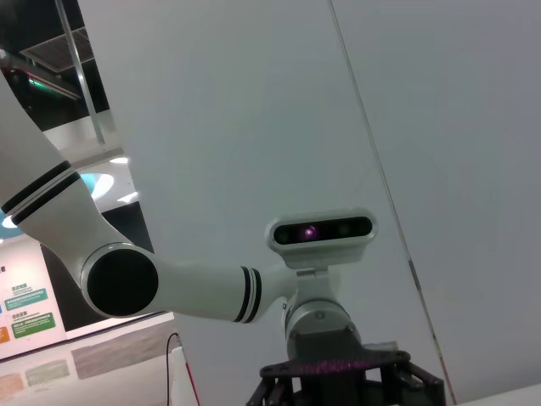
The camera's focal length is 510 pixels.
camera to the spot at (470,301) distance pls
1) 13.2 in
2) 26.8 in
3) 6.6 in
4) 3.2 in
Answer: 2
Tell me how far into the scene the spot at (16,281) sits, measured from the camera.
1) 196.3 in
2) 124.2 in
Answer: 2
For this image, determine the depth of the spot at (188,61).
1) 6.8 in
2) 3.3 in
3) 28.5 in
4) 13.9 in
Answer: 3
Is the spot at (77,31) farther from the camera than the spot at (436,146), or is it the other way around?
1) the spot at (77,31)
2) the spot at (436,146)
Answer: 1
At what distance from the camera does the spot at (70,89) appear?
1) 115.6 in
2) 72.8 in
3) 183.6 in
Answer: 1
Where along the depth axis is the spot at (193,200), counting from the camera?
1) 28.1 in
2) 58.3 in
Answer: 1
